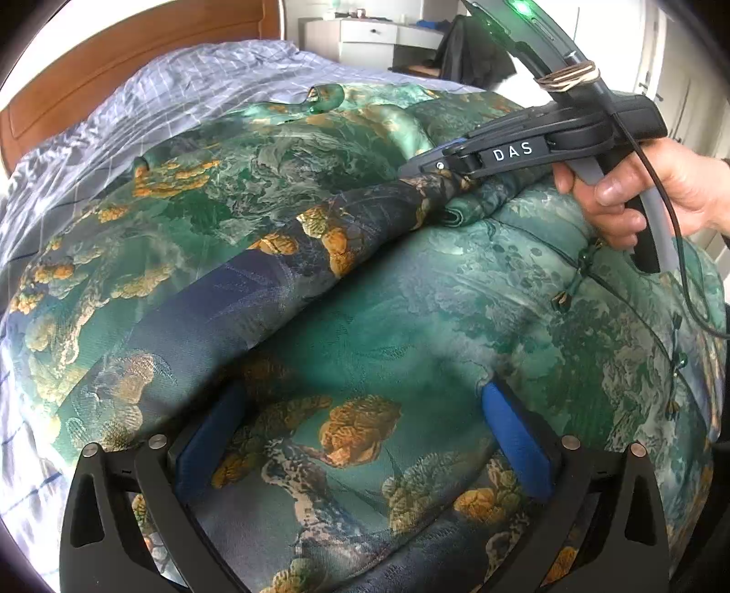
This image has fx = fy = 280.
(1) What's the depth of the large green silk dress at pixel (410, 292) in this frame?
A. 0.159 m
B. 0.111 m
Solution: B.
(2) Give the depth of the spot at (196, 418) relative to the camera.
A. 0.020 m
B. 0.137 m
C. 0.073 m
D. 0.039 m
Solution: C.
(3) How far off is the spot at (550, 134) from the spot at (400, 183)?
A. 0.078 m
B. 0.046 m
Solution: A.
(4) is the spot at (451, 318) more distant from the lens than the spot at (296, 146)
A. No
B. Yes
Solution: A.
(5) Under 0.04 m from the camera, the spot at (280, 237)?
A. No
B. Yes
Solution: A.
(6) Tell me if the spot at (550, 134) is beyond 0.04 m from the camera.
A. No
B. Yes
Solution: B.
